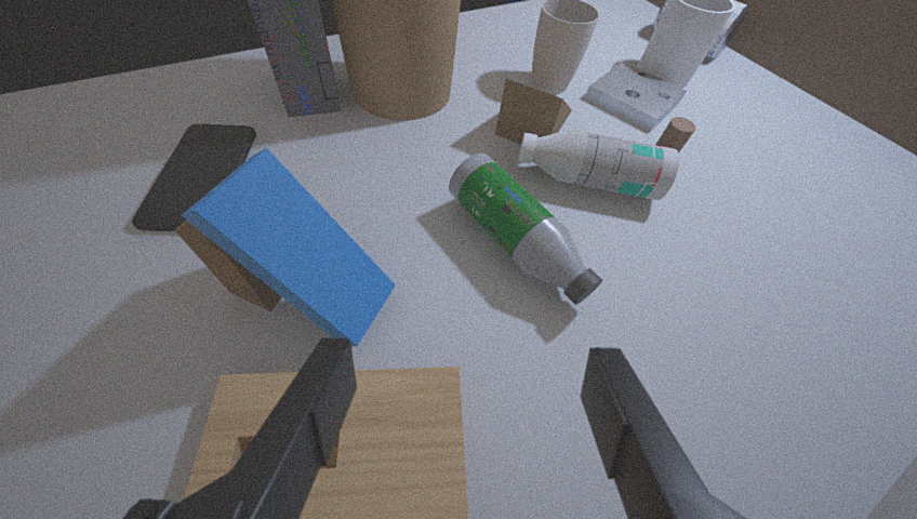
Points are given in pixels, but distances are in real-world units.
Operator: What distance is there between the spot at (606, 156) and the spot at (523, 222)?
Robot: about 12.9 centimeters
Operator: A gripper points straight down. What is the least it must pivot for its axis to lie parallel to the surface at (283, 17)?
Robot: about 0°
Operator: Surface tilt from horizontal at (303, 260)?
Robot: about 52°
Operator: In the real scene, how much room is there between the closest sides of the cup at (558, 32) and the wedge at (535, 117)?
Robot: about 1.5 centimeters
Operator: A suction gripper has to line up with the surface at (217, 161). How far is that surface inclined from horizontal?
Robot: about 0°
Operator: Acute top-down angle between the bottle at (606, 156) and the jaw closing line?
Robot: about 9°
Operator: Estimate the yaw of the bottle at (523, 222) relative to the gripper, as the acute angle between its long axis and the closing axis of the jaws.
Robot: about 51°
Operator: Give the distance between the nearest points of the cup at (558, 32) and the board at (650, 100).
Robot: about 2.4 centimeters
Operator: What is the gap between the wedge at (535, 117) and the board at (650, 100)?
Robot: about 3.7 centimeters
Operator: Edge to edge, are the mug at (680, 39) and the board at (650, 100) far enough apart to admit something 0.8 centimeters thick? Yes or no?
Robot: yes
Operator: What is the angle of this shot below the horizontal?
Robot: about 56°
